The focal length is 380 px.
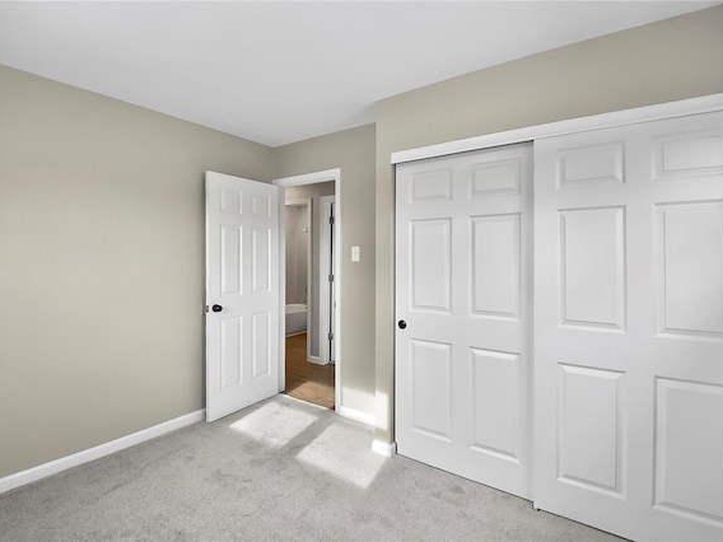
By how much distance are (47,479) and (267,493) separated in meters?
1.38

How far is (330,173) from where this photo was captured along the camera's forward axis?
338 cm

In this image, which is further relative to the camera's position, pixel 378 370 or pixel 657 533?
pixel 378 370

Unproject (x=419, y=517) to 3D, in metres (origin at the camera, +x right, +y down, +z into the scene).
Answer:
(0.30, 1.29, 1.97)

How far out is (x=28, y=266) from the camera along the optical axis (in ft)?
7.43

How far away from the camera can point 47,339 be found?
7.72ft

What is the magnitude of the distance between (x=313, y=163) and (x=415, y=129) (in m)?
1.32

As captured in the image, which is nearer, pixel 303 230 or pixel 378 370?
pixel 378 370

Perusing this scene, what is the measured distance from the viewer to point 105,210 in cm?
260

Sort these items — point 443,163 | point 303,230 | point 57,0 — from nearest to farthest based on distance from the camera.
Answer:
point 57,0 < point 443,163 < point 303,230

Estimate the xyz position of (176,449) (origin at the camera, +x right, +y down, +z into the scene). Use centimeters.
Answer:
(-131, 127, 268)

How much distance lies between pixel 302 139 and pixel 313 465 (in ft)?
9.04

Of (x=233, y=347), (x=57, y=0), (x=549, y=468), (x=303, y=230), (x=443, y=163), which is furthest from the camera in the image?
(x=303, y=230)

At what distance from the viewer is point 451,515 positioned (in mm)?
1975

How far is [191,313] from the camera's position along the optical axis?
3.15m

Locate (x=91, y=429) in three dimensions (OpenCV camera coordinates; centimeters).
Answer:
(-182, 106, 254)

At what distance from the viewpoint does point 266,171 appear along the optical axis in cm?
378

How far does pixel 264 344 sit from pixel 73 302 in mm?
1561

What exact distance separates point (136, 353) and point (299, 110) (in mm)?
2183

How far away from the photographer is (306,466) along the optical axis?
2456 mm

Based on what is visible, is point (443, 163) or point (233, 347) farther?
point (233, 347)

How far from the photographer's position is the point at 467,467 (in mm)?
2304

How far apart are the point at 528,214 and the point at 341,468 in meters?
1.94
